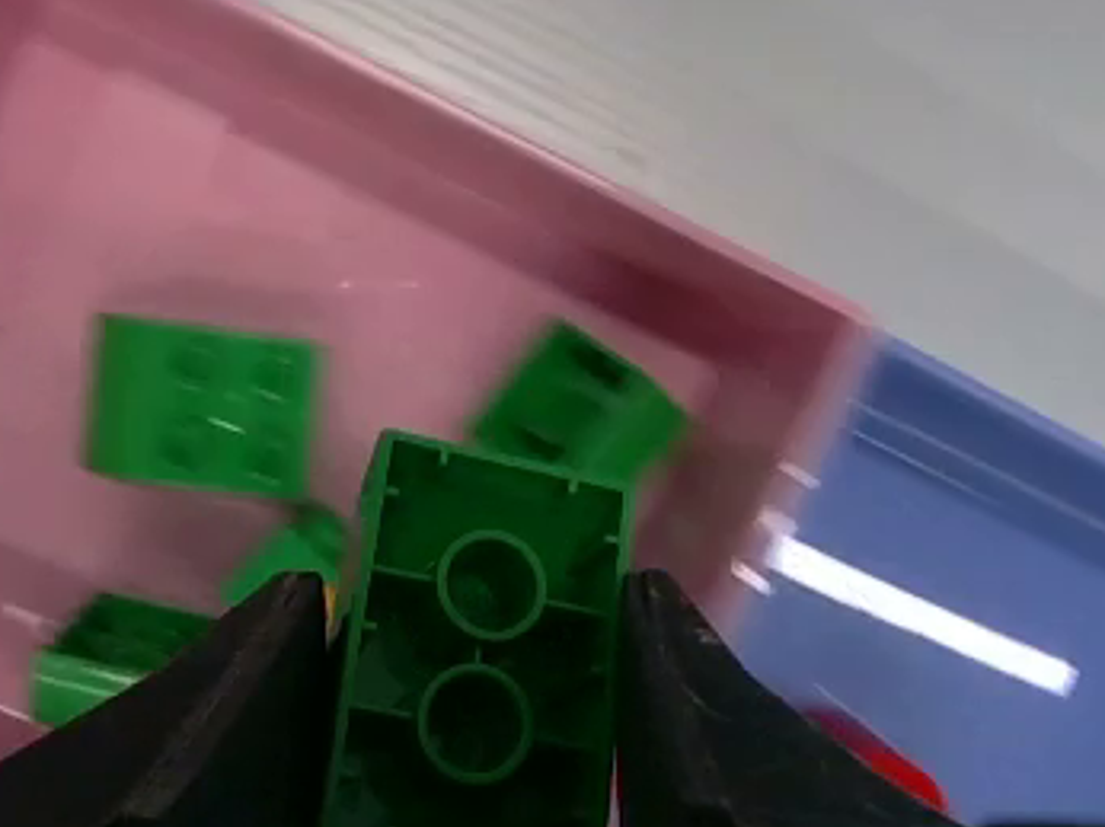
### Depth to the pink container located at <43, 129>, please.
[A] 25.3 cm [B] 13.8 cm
A

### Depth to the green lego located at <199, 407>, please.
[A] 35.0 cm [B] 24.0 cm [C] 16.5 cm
B

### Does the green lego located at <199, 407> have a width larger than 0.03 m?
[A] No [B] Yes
B

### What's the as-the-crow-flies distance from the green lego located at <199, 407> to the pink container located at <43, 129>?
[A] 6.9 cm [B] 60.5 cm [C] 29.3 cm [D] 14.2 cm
A

